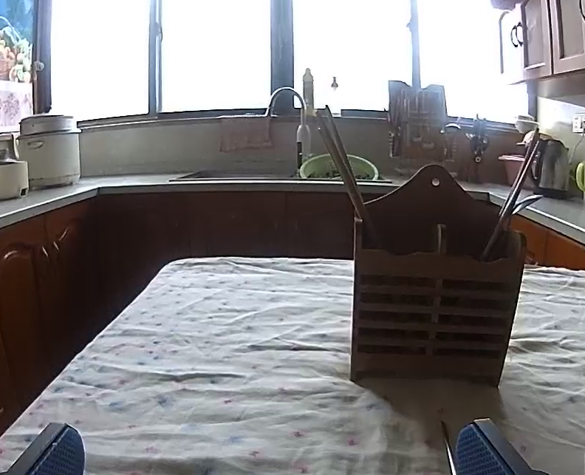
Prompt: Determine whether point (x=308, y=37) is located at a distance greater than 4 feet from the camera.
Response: yes

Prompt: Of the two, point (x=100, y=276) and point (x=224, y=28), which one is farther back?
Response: point (x=224, y=28)

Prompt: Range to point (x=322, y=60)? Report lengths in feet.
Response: 7.2

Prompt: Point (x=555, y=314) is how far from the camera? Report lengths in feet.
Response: 1.8

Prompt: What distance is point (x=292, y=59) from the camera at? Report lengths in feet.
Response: 7.2

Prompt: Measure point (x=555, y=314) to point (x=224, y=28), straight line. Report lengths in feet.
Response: 7.1

